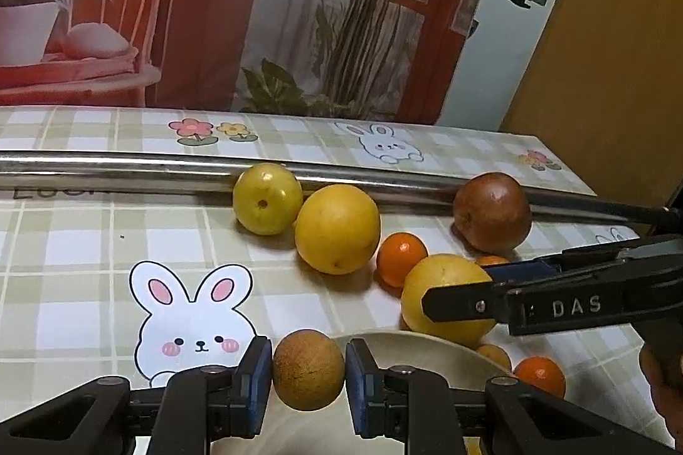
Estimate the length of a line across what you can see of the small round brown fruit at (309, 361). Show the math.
Physical size: about 2.6 cm
Edges: (309, 329), (309, 411)
Size in pixels = 411 - 329 = 82 px
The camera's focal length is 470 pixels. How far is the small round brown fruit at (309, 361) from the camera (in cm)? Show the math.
Depth = focal length * physical size / size in pixels = 470 * 2.6 / 82 = 14.9 cm
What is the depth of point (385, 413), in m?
0.106
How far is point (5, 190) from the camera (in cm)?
28.4
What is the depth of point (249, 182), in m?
0.298
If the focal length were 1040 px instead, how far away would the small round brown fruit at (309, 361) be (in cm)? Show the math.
Depth = focal length * physical size / size in pixels = 1040 * 2.6 / 82 = 33.0 cm
